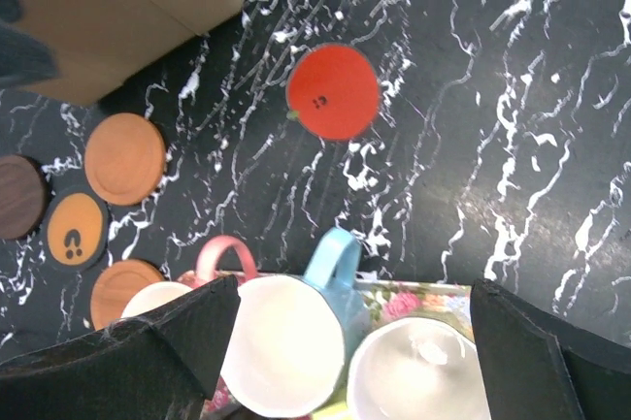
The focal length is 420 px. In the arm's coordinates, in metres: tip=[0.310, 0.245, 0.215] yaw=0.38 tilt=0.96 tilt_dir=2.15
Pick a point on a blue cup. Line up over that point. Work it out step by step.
Blue cup: pixel (301, 324)
Going straight down, the gripper lands at: (425, 274)
Gap right in the picture ≈ -0.058 m
Gap up in the picture ≈ -0.026 m
Picture right, in the arm's axes = (cos(yaw), sin(yaw)) = (cos(0.38), sin(0.38)) = (0.929, 0.371)
Picture up, in the arm's axes = (-sin(yaw), cos(yaw)) = (-0.371, 0.929)
Move = gap right × picture right + gap up × picture up = -0.058 × (0.929, 0.371) + (-0.026) × (-0.371, 0.929) = (-0.044, -0.046) m
Goal = tip + move = (0.310, 0.245) + (-0.044, -0.046) = (0.266, 0.199) m
Distance to move = √((-0.044)² + (-0.046)²) = 0.064 m
Lined up before the move (within 0.02 m)? 0.064 ≥ 0.02, so no
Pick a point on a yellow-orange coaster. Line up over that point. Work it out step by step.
Yellow-orange coaster: pixel (76, 228)
Going straight down, the gripper lands at: (425, 274)
Gap right in the picture ≈ -0.352 m
Gap up in the picture ≈ 0.045 m
Picture right, in the arm's axes = (cos(yaw), sin(yaw)) = (cos(0.38), sin(0.38)) = (0.929, 0.371)
Picture up, in the arm's axes = (-sin(yaw), cos(yaw)) = (-0.371, 0.929)
Move = gap right × picture right + gap up × picture up = -0.352 × (0.929, 0.371) + 0.045 × (-0.371, 0.929) = (-0.344, -0.089) m
Goal = tip + move = (0.310, 0.245) + (-0.344, -0.089) = (-0.034, 0.156) m
Distance to move = √((-0.344)² + (-0.089)²) = 0.355 m
Lined up before the move (within 0.02 m)? 0.355 ≥ 0.02, so no
